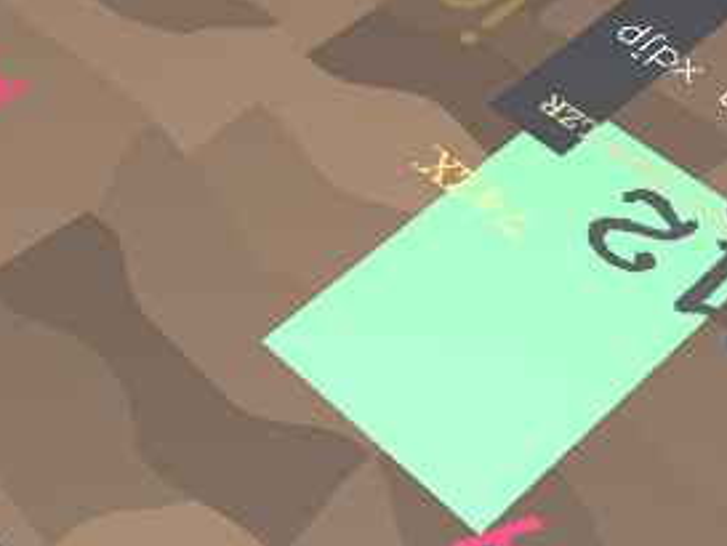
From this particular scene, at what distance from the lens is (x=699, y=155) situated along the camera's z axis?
332 millimetres

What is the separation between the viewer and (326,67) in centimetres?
33.8

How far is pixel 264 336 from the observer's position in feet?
0.930

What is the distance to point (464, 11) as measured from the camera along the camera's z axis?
356 millimetres

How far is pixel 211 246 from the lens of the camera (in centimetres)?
29.8

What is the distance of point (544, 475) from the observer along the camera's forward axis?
270mm
